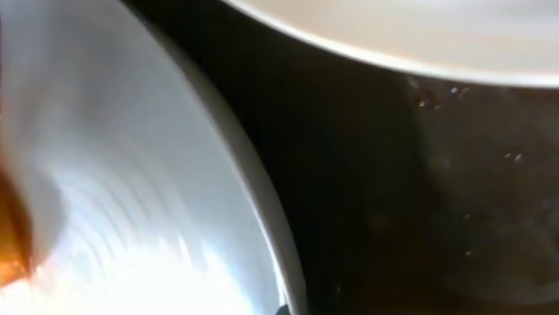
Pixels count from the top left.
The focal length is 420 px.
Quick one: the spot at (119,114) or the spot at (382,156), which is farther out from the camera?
the spot at (119,114)
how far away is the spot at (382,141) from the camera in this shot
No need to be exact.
84mm
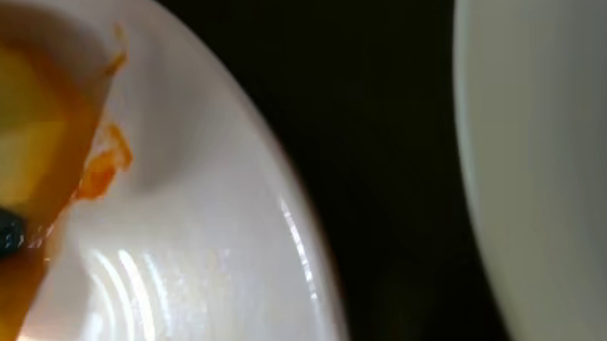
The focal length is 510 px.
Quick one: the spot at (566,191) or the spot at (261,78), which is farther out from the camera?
the spot at (261,78)
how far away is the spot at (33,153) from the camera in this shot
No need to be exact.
119mm
